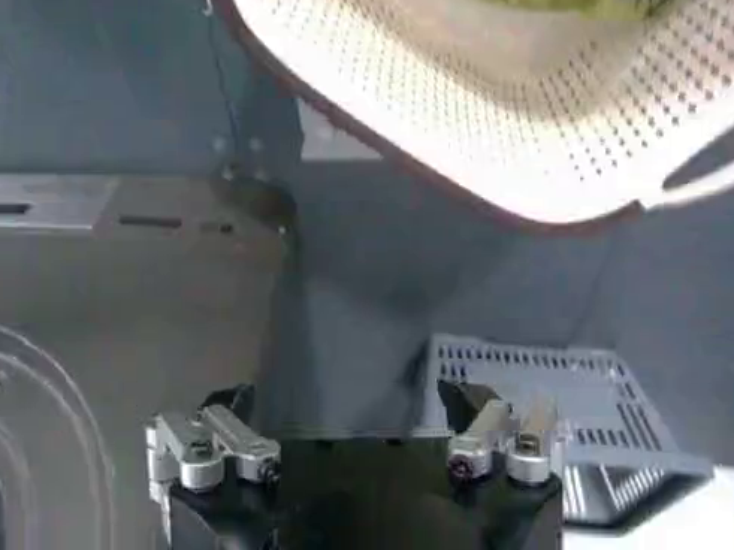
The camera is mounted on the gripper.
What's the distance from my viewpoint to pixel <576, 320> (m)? I'd estimate 0.745 meters.
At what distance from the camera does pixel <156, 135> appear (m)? The camera is 0.565 meters from pixel <156, 135>.
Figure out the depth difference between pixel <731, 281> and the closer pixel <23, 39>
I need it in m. Estimated 0.209 meters.
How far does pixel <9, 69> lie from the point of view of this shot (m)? Roughly 0.516 meters from the viewpoint.
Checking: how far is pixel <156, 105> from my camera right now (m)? Around 0.543 meters.
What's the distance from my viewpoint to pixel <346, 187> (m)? Around 0.609 meters.
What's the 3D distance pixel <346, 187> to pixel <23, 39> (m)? Roughly 0.389 meters in a straight line.
